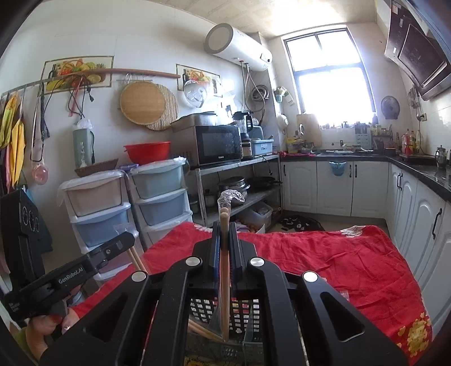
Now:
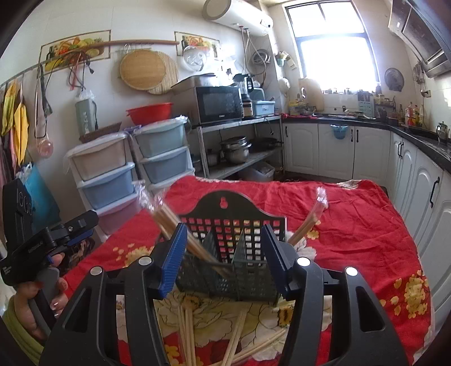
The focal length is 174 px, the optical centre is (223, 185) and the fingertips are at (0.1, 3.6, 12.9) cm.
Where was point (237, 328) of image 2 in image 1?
out of view
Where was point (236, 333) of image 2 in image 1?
out of view
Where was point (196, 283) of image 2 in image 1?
[201, 351]
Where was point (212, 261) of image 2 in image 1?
[220, 340]
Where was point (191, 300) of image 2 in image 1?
[195, 364]
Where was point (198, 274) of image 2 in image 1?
[203, 346]
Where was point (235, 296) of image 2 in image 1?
[241, 362]
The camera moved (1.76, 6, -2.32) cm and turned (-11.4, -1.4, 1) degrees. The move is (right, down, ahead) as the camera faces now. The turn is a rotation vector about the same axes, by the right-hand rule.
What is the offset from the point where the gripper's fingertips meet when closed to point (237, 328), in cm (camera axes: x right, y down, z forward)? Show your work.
Same point in image 1: out of view, so can't triangulate
Depth by eye ≈ 17.8 cm
Right of the camera ≈ 1.9 cm
Down from the camera ≈ 19.7 cm
From the fingertips = (right, down, depth) − fingertips = (1.9, 19.7, 17.8) − (0.1, 3.6, 12.9) = (1.8, 16.1, 4.9) cm
Between the fingers? no
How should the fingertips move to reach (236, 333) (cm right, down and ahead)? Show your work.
Same point in image 1: out of view, so can't triangulate
Depth by eye ≈ 17.1 cm
Right of the camera ≈ 1.7 cm
Down from the camera ≈ 20.2 cm
From the fingertips = (right, down, depth) − fingertips = (1.7, 20.2, 17.1) − (0.1, 3.6, 12.9) = (1.6, 16.6, 4.2) cm
Between the fingers? no
